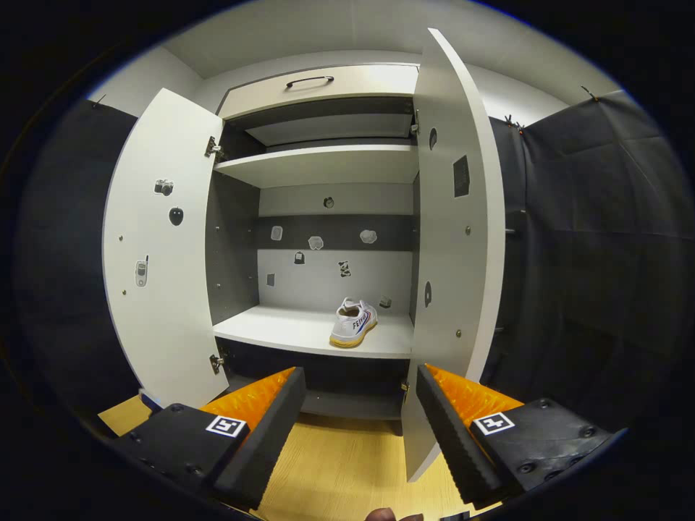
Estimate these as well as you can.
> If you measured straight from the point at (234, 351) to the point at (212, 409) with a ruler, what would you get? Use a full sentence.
In the real scene, the point at (234, 351) and the point at (212, 409) are separated by 23.0 inches, point to point.
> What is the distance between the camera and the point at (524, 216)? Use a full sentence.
From where the picture was taken, the point at (524, 216) is about 33.9 inches away.
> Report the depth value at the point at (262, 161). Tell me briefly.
The depth at the point at (262, 161) is 18.1 inches.
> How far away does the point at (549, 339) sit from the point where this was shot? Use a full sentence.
The z-distance from the camera to the point at (549, 339) is 25.5 inches.
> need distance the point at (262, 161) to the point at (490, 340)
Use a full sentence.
The real-world distance between the point at (262, 161) and the point at (490, 340) is approximately 21.6 inches.
